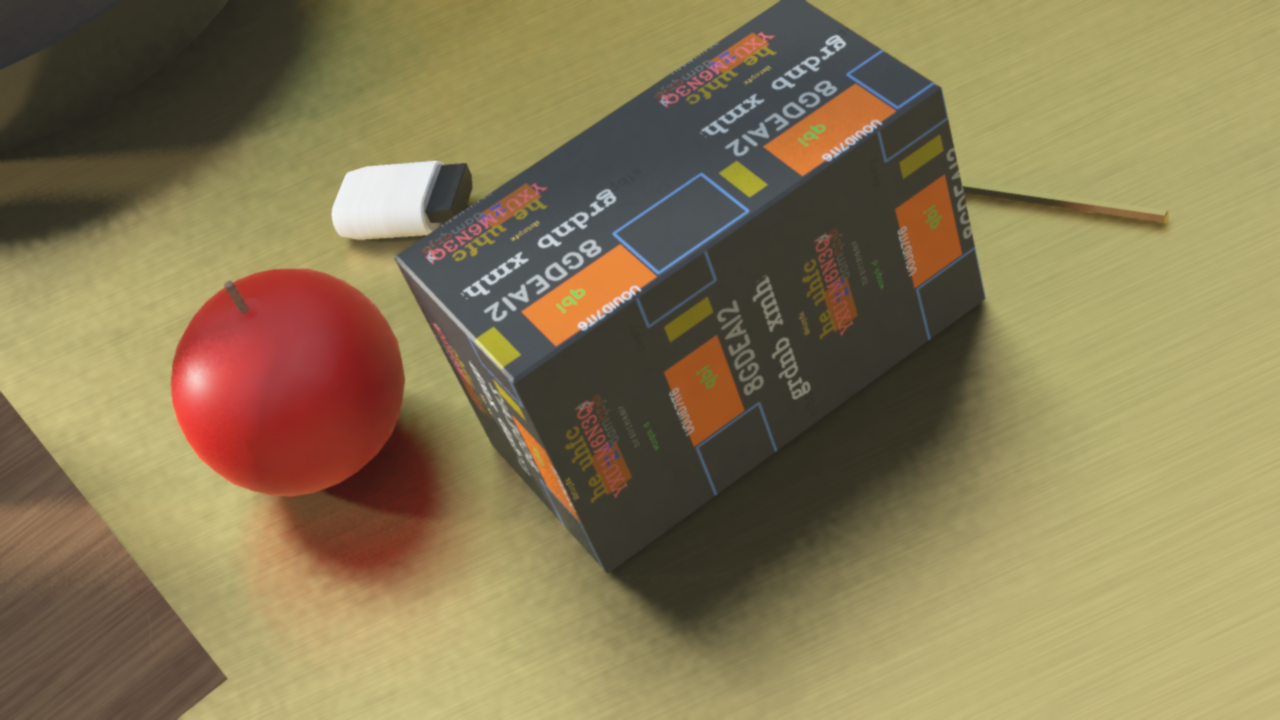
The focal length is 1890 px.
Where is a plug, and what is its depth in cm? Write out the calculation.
Position in the image: (400, 199)
Edges: (333, 206), (470, 194)
Apparent span = √((470 - 333)² + (206 - 194)²) = 138 px
Real span ≈ 4.3 cm
Distance from the camera = focal length × real span / apparent span = 1890 × 4.3 / 138 = 58.9 cm
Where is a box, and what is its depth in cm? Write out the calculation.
Position in the image: (703, 273)
Edges: (483, 426), (947, 118)
Apparent span = √((947 - 483)² + (426 - 118)²) = 557 px
Real span ≈ 14.3 cm
Distance from the camera = focal length × real span / apparent span = 1890 × 14.3 / 557 = 48.5 cm
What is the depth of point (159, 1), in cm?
66.3
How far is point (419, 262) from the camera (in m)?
0.46
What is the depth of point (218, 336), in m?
0.49
